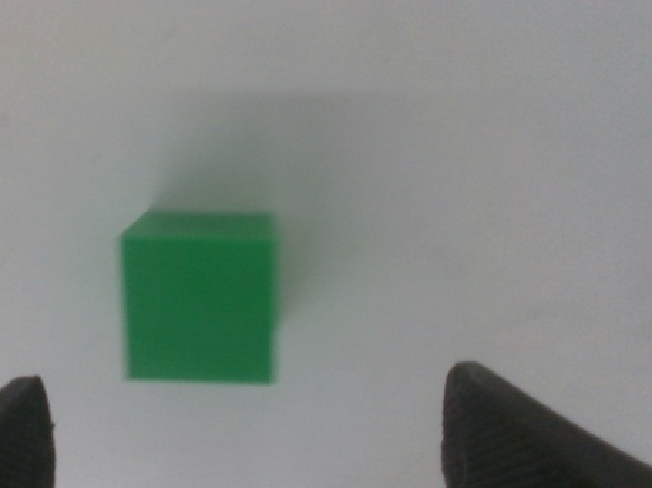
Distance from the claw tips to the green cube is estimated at 0.087 m.
